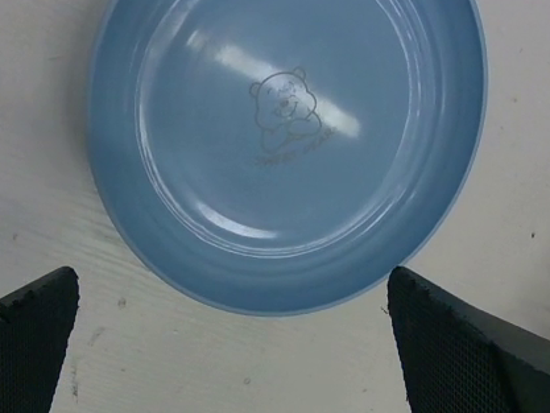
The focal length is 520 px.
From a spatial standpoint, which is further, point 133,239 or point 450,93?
point 450,93

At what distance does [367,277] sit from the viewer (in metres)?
0.278

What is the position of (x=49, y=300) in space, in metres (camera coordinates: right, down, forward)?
(-0.057, 0.024, 0.126)

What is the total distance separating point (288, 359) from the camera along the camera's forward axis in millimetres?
305

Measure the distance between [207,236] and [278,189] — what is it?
4.4cm

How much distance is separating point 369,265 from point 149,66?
0.500 feet

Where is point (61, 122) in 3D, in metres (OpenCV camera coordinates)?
(-0.093, -0.037, 0.221)

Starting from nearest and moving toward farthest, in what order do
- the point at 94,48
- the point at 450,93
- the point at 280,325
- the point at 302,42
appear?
the point at 94,48 < the point at 302,42 < the point at 450,93 < the point at 280,325

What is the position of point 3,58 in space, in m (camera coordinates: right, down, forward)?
(-0.111, -0.060, 0.206)

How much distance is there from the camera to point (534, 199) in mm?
338

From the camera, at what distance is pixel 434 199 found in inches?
11.07

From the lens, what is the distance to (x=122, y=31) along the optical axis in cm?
20.5

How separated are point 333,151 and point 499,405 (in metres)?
0.194

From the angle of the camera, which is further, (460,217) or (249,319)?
(460,217)

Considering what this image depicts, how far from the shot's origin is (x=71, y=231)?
0.775 feet

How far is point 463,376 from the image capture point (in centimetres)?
9.8

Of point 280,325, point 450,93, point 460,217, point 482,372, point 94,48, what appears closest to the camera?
point 482,372

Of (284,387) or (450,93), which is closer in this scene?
(450,93)

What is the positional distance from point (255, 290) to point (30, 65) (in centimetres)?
14.7

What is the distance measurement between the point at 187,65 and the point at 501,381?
0.191 metres

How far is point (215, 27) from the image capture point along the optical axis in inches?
9.16

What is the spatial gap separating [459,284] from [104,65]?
0.253m

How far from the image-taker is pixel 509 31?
291 millimetres
